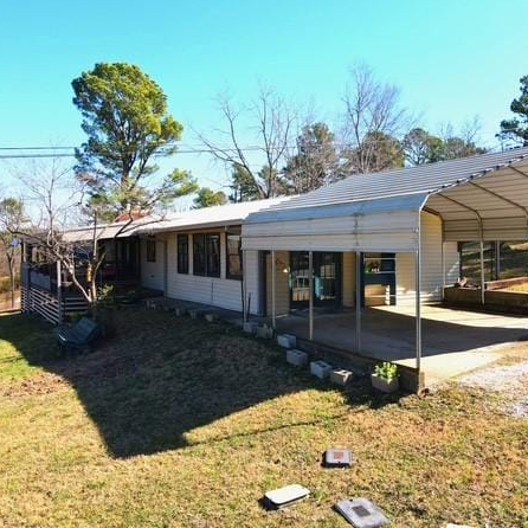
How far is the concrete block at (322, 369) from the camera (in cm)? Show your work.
Opposite edges: (309, 369), (331, 369)
Real size ~ 31.9 cm
Size in pixels = 331 - 309 = 22 px
Focal length ~ 480 px
Distance = focal length * real size / size in pixels = 480 * 31.9 / 22 = 696.0 cm
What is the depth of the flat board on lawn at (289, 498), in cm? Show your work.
Opposite edges: (264, 502), (308, 489)
Real size ~ 38.4 cm
Size in pixels = sqrt((308 - 264)**2 + (502 - 489)**2) = 46 px
Distance = focal length * real size / size in pixels = 480 * 38.4 / 46 = 400.7 cm
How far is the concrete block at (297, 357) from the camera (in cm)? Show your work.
Opposite edges: (285, 357), (308, 357)
Real size ~ 35.1 cm
Size in pixels = 308 - 285 = 23 px
Distance = focal length * real size / size in pixels = 480 * 35.1 / 23 = 732.5 cm
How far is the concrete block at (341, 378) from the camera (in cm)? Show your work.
Opposite edges: (329, 377), (352, 377)
Real size ~ 30.6 cm
Size in pixels = 352 - 329 = 23 px
Distance = focal length * real size / size in pixels = 480 * 30.6 / 23 = 638.6 cm
